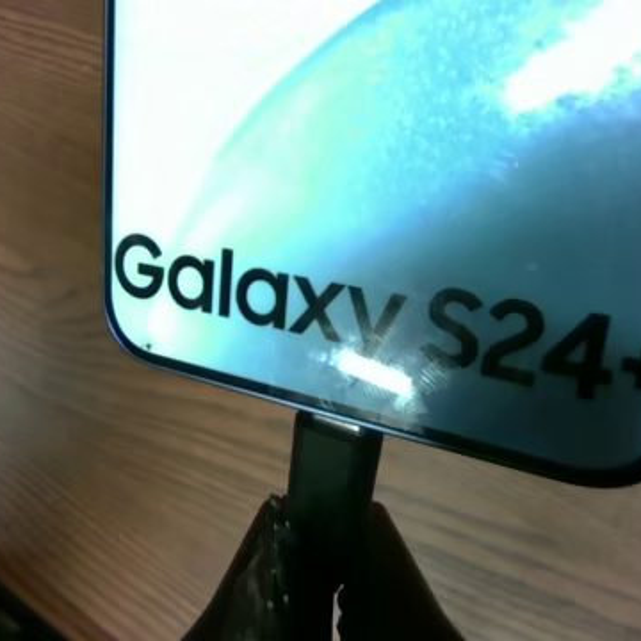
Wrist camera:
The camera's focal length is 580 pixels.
In the wrist camera image, does the gripper need to move up or down to point straight at the phone @ <431, 180>?
Answer:
up
